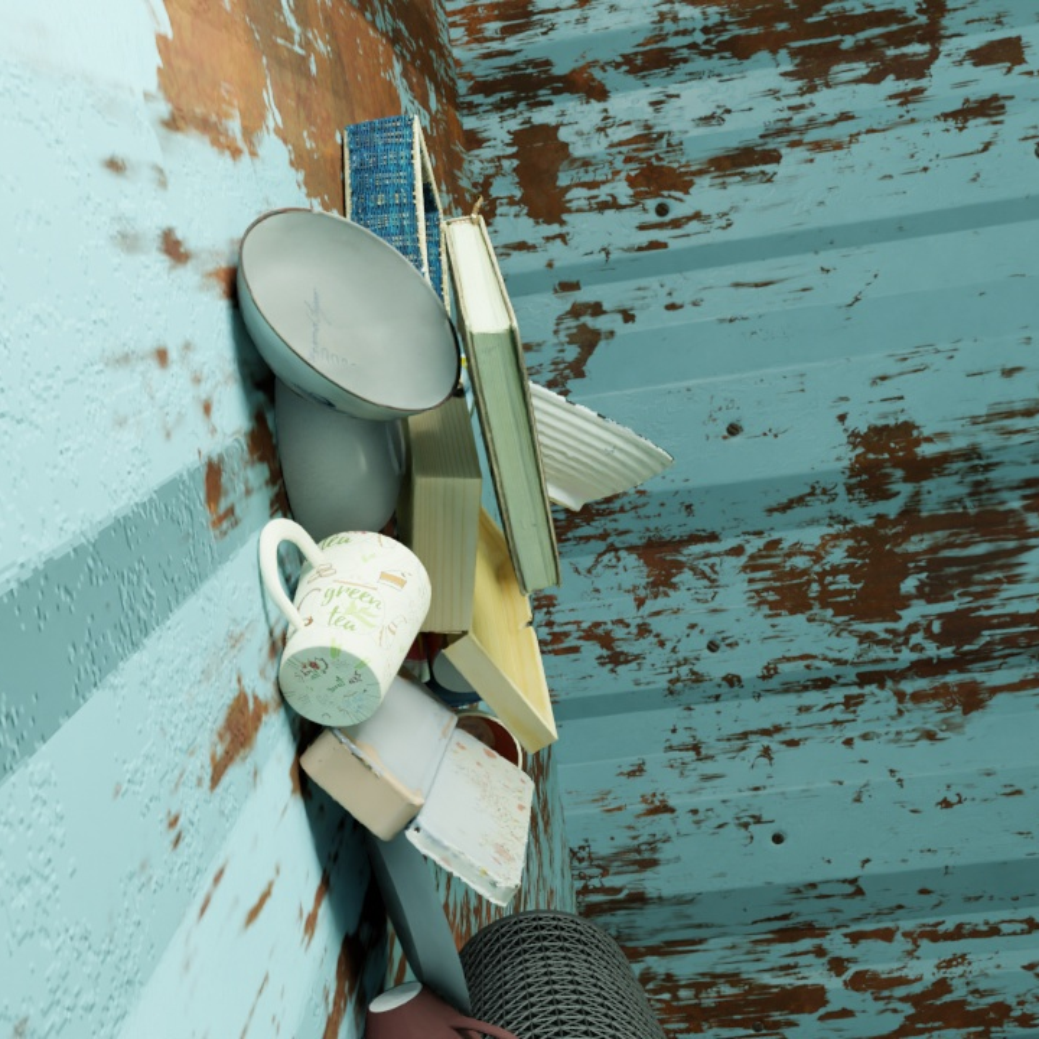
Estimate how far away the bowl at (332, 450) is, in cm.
86.6
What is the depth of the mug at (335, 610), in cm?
76.0
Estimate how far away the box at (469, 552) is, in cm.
99.4
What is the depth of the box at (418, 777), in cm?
84.9
